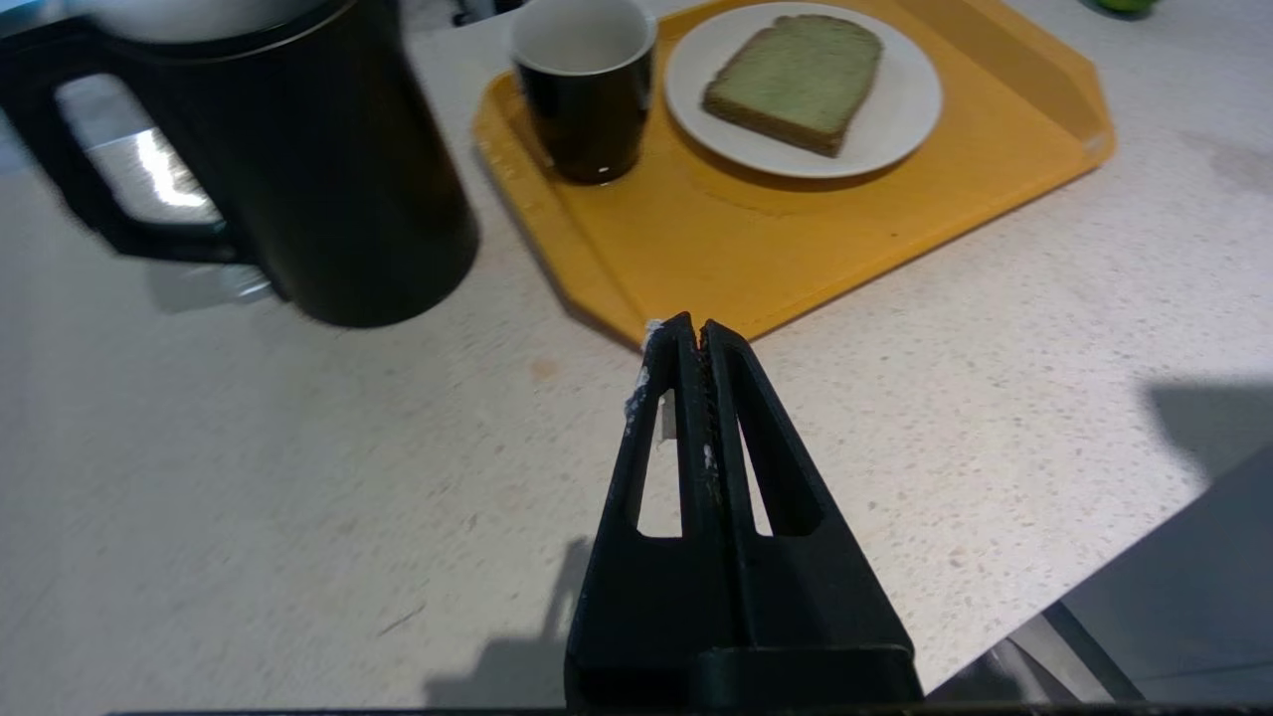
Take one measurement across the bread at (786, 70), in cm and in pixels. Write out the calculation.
Real span ≈ 10.0 cm
Edge pixels: (737, 52), (865, 99)
Span in the image = sqrt((865 - 737)^2 + (99 - 52)^2) = 136 px
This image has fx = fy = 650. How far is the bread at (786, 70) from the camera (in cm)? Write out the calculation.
Depth = focal length * real span / span in the image = 650 * 10.0 / 136 = 47.8 cm
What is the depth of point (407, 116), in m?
0.320
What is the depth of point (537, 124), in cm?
41.2
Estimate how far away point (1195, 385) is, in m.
0.370
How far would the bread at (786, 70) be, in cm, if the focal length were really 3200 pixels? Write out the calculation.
Depth = focal length * real span / span in the image = 3200 * 10.0 / 136 = 235.3 cm
